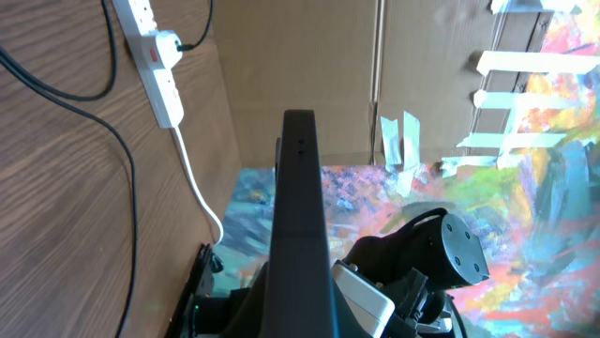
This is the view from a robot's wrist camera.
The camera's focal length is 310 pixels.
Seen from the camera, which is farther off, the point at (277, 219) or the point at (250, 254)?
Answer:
point at (250, 254)
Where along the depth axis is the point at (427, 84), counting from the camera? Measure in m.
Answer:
0.874
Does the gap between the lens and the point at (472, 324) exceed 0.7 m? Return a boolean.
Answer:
true
